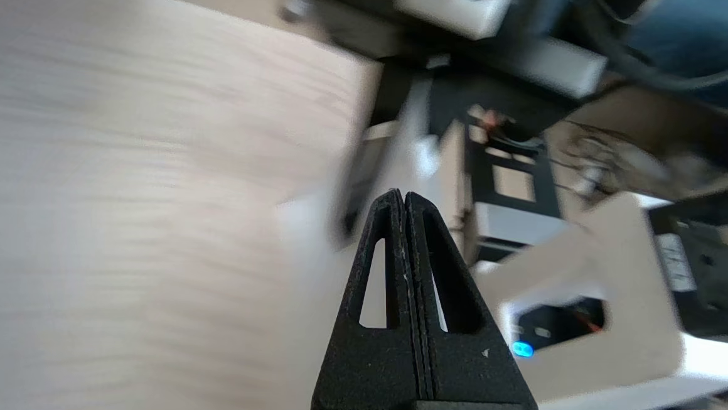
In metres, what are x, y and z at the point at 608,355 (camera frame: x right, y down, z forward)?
(0.182, 0.112, 0.296)

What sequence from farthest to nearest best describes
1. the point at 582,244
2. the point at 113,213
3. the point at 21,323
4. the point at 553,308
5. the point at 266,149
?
the point at 553,308 → the point at 582,244 → the point at 266,149 → the point at 113,213 → the point at 21,323

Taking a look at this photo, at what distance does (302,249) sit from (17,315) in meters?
0.15

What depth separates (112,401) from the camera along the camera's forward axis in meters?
0.20

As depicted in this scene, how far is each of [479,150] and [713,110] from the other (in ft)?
5.33

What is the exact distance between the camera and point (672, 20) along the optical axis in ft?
4.07

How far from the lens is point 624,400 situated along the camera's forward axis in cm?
32.6

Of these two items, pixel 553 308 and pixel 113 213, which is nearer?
pixel 113 213

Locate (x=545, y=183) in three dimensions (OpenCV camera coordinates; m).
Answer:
(0.272, -0.033, 0.609)

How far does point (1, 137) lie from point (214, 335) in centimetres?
17.7

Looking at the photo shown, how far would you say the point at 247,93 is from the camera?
318 millimetres

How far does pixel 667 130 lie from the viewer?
1745 mm

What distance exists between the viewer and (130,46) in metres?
0.30

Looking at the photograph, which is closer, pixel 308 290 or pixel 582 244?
pixel 308 290

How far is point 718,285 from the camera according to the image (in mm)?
253

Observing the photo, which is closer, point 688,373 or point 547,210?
point 688,373

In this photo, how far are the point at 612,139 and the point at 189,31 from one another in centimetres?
188.9

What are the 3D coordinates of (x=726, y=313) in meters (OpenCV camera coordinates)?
(0.220, 0.066, 0.241)

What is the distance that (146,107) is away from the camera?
28.5 centimetres

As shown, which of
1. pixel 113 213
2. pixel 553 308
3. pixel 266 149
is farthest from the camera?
pixel 553 308

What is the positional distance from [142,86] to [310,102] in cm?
12.3

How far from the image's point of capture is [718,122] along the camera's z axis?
5.490 feet

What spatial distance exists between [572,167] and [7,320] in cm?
171.6
